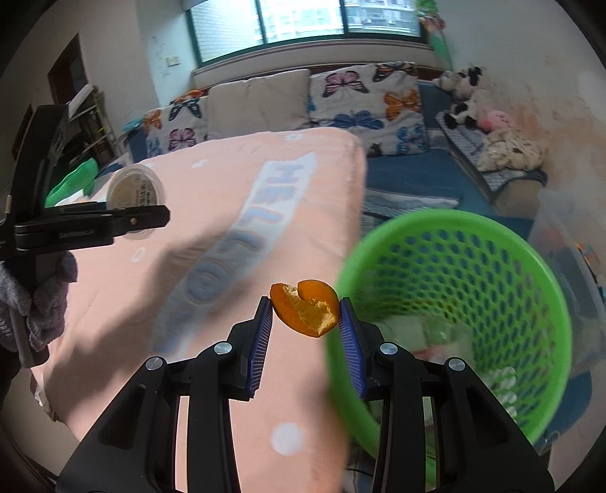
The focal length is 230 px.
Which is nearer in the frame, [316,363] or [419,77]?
[316,363]

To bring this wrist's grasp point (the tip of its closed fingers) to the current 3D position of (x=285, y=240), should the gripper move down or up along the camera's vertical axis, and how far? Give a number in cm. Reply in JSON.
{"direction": "up", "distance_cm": 4.1}

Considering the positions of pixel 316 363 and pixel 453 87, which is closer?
pixel 316 363

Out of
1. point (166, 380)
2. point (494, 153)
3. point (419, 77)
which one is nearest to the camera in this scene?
point (166, 380)

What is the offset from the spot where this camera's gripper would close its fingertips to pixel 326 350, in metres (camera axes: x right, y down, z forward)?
(0.014, 0.040, 0.027)

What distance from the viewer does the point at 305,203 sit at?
11.60 inches

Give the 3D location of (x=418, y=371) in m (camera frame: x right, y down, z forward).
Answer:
(0.037, 0.041, 0.061)

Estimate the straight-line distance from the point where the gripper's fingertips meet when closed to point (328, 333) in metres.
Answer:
0.046

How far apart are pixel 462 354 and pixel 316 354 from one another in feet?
0.845

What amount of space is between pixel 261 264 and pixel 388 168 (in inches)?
34.95

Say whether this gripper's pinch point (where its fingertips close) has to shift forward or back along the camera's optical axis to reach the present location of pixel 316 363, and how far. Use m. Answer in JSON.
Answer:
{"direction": "forward", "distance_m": 0.026}

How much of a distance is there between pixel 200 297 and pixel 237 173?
25.5 centimetres

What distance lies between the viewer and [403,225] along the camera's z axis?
8.90 inches

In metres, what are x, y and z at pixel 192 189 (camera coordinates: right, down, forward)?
(-0.205, -0.100, 0.382)

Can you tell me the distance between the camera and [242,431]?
0.123 meters

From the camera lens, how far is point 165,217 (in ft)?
0.565

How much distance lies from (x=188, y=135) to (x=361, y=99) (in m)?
0.959

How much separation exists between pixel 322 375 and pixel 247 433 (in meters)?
0.072

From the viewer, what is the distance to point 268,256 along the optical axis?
0.240 m

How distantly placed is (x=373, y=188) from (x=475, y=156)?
0.478 meters

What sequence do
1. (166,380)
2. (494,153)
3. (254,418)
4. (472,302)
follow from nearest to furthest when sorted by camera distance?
1. (166,380)
2. (254,418)
3. (472,302)
4. (494,153)

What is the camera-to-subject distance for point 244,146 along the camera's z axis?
0.481 meters

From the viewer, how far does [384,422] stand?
0.050 metres

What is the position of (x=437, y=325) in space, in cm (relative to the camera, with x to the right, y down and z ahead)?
(20.8, 12.7, 30.8)

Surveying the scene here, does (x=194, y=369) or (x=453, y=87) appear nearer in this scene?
(x=194, y=369)

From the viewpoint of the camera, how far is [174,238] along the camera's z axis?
28.8cm

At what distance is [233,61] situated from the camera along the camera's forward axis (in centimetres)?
146.4
